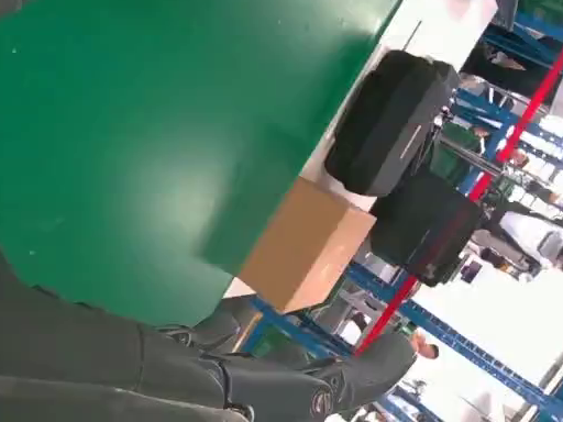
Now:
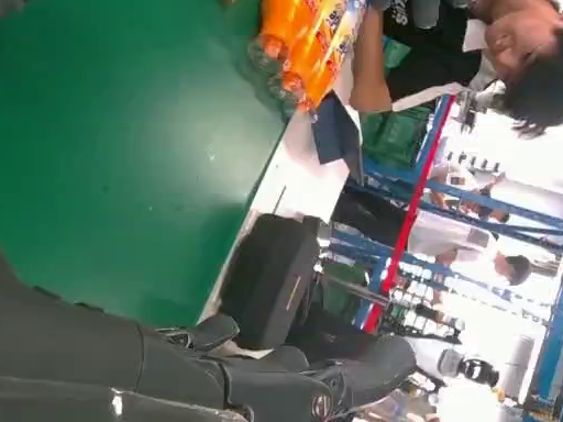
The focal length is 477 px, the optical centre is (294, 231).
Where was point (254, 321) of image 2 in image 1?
[366, 165]
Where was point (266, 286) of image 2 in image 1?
[384, 130]
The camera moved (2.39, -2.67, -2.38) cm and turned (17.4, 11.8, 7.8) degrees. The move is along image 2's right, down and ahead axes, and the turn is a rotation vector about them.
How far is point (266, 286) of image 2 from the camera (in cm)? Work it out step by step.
Match in image 1: (384, 130)
Lens distortion: small
Without the rotation = (384, 130) rotated by (-17.4, -11.8, -7.8) degrees = (279, 273)
Parallax in x = 279 - 266 = 13 px
Pixels from centre = 279 - 294 = -15 px
Depth = (focal length * move right - pixels from centre * move ahead) / parallax = (477 * 2.39 - (-15) * (-2.38)) / 13 = (1140.03 - 35.7) / 13 = 1104.33 / 13 = 84.9 cm
